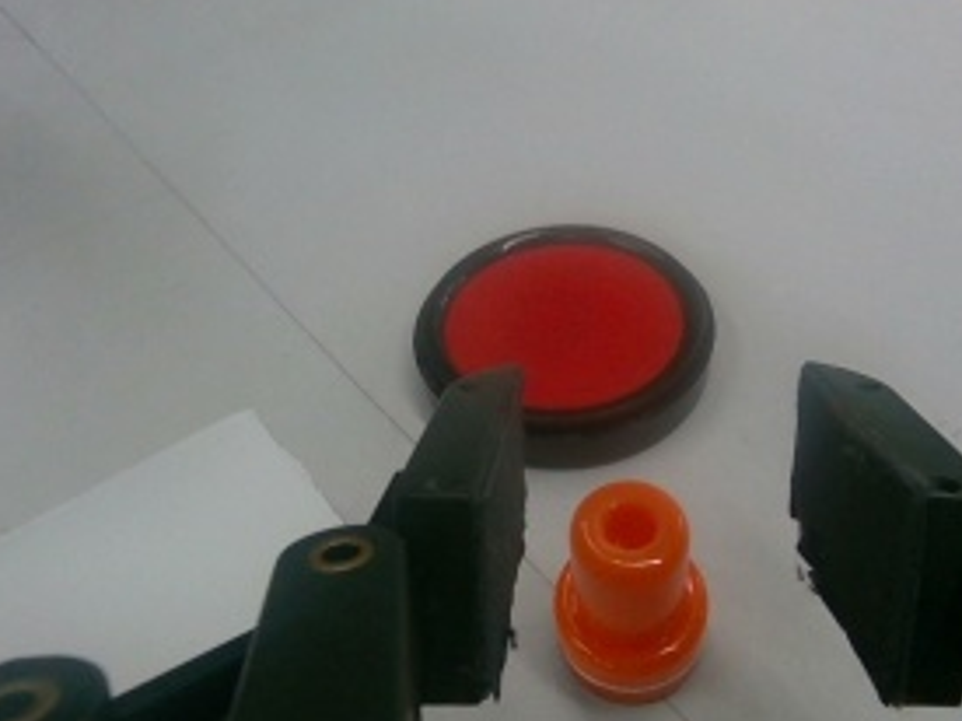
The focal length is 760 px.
required jaw opening for the orange bottle at x=634, y=593 (m): 0.025
camera-to-orange bottle at x=634, y=593 distance (m): 0.112
